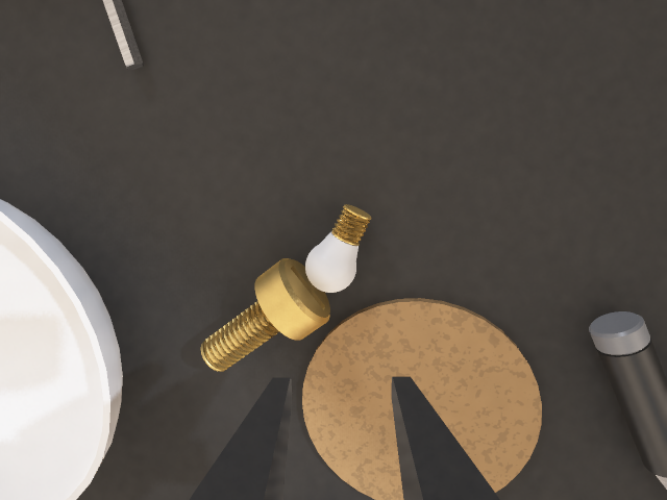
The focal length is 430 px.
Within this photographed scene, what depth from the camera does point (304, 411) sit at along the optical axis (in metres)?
0.195

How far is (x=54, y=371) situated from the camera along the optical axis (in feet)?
0.700

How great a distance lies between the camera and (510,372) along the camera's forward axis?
174 mm

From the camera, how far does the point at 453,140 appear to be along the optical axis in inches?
6.34

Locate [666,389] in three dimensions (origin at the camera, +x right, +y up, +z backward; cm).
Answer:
(12.0, -5.0, -15.4)

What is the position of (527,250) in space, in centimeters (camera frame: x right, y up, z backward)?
(7.5, 0.0, -16.6)

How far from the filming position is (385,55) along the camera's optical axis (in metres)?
0.158

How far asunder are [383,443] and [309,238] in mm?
98

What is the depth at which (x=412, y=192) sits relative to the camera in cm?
16.8

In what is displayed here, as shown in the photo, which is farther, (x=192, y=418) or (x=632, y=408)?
(x=192, y=418)

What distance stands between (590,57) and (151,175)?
174 millimetres

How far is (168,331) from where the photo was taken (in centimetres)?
20.2

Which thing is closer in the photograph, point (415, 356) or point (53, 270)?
point (53, 270)

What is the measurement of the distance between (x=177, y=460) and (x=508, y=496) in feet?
0.524

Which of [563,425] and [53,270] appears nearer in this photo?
[53,270]

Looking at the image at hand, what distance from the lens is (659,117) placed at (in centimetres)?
14.8

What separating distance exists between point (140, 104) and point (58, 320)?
0.111 meters
